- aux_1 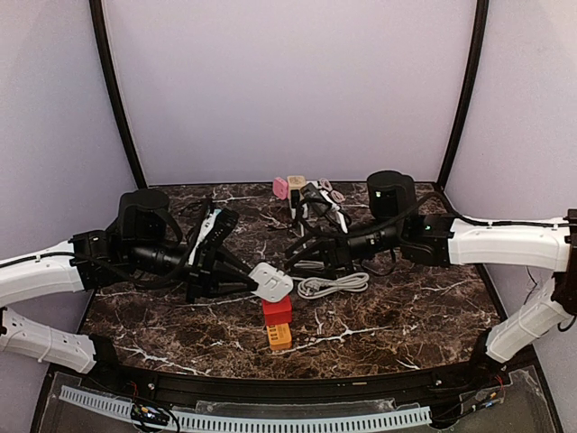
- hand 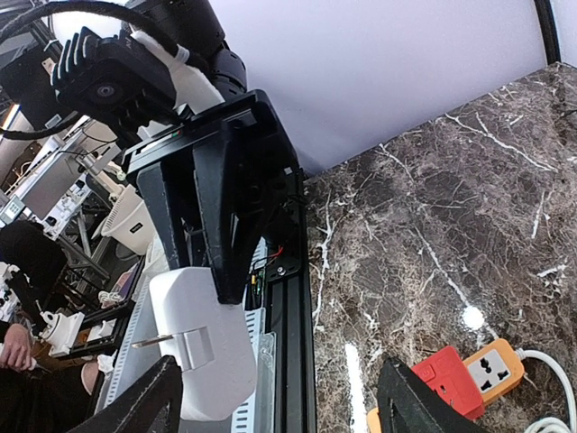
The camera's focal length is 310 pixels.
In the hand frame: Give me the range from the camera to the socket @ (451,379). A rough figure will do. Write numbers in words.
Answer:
nineteen centimetres
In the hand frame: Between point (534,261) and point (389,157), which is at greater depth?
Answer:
point (389,157)
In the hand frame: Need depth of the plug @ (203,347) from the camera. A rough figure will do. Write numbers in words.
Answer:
eleven centimetres
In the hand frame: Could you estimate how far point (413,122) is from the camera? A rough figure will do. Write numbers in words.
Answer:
sixty-three centimetres
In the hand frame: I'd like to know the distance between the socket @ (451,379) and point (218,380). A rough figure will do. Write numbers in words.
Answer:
nineteen centimetres
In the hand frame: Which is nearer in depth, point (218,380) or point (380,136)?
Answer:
point (218,380)
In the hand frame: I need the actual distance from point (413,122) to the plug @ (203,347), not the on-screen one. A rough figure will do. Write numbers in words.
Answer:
sixty-seven centimetres
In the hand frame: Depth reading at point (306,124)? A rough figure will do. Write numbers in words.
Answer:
sixty-five centimetres
